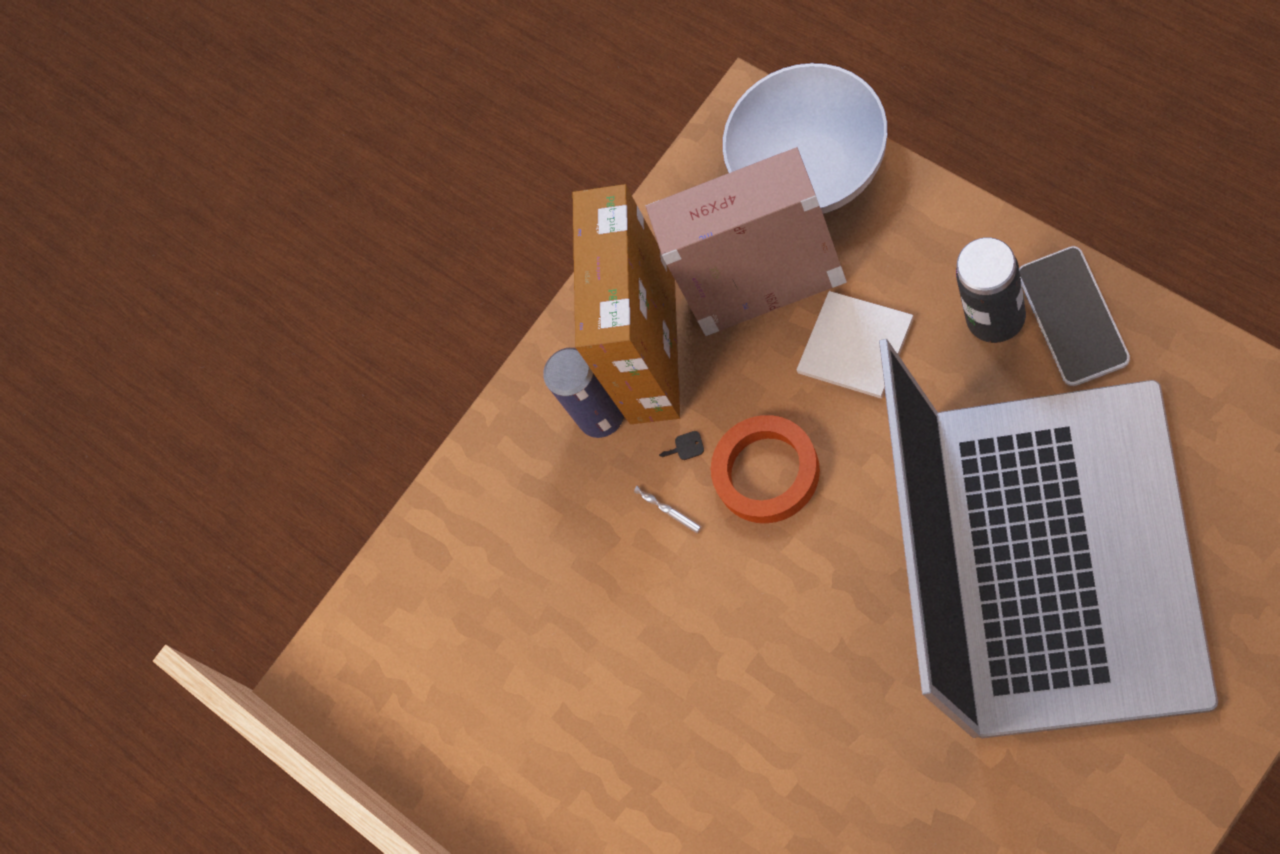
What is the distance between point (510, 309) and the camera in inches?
119.11

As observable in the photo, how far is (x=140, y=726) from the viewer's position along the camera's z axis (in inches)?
115.32

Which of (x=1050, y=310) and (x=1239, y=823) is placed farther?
(x=1239, y=823)

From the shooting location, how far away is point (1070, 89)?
2919 millimetres

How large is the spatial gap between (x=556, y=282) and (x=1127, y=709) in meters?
1.442

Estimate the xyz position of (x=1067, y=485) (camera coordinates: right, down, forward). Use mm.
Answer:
(424, 58, 1893)

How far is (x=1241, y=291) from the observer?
274.1 centimetres

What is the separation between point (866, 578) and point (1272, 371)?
1.481 feet

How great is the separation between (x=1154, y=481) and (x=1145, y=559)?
0.080m

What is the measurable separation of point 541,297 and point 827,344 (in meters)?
1.073

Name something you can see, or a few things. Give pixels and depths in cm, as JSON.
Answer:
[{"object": "bowl", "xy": [812, 123], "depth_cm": 211.4}, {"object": "key", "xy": [686, 446], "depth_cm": 201.9}]

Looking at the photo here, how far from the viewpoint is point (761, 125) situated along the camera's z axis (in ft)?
6.920

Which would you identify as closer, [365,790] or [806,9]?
[365,790]

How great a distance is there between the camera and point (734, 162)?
2.078 metres

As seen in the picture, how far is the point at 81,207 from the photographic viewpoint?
3.304 m

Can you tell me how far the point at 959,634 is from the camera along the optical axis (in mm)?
1827

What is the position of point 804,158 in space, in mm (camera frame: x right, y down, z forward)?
(181, -296, 2104)

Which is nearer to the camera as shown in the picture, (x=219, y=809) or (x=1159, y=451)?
(x=1159, y=451)
